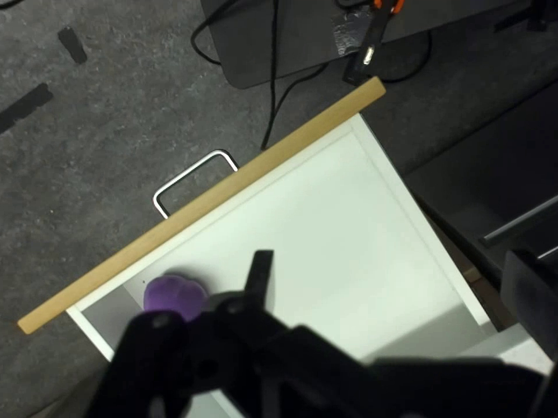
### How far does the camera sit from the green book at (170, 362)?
I don't see any green book in this image.

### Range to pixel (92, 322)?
The estimated depth of pixel (92, 322) from the camera is 50.1 centimetres.

